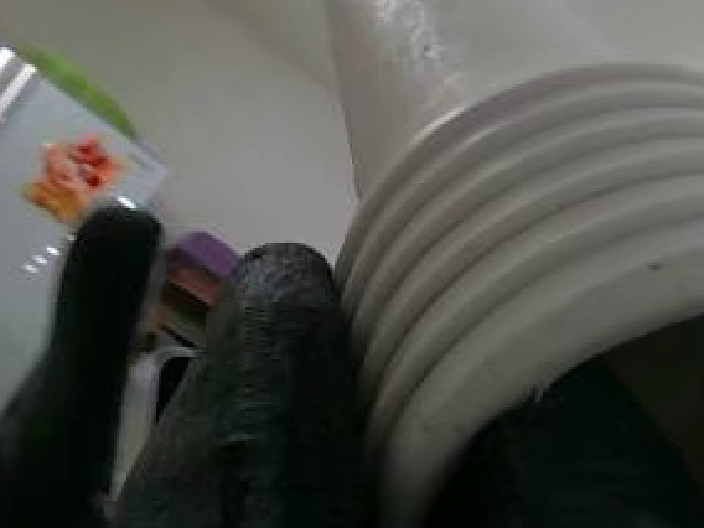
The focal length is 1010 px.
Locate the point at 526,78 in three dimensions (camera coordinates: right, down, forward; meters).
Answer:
(0.014, -0.015, 0.079)

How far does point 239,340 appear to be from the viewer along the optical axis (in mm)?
74

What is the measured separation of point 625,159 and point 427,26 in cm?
4.2

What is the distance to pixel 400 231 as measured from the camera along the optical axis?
7.8cm

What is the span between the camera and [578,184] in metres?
0.069

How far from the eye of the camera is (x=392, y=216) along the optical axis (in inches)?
3.12

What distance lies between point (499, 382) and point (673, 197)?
0.017 metres

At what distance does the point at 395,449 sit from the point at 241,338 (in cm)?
1.4

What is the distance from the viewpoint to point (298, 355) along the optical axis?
2.80 inches

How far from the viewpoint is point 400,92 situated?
9.9 centimetres

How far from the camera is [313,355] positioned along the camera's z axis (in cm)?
7.2

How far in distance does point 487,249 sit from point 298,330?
1.5 cm

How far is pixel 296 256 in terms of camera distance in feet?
0.284

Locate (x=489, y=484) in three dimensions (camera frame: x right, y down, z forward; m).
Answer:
(0.008, 0.013, 0.063)

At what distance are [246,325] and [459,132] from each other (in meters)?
0.022

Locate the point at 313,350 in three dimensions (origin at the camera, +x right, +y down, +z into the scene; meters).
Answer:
(-0.003, 0.006, 0.072)

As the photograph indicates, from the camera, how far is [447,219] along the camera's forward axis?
7.4 cm

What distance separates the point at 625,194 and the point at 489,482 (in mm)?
21
